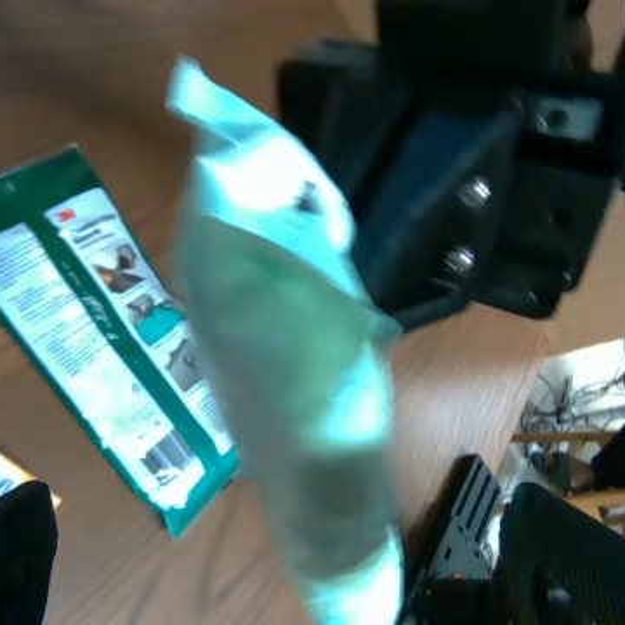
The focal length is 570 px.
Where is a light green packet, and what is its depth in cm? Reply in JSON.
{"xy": [33, 235], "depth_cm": 43.2}
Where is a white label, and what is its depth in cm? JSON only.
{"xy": [11, 266], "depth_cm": 41.5}
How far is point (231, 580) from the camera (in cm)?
45.3
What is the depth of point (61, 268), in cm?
43.5
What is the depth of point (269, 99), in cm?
68.1
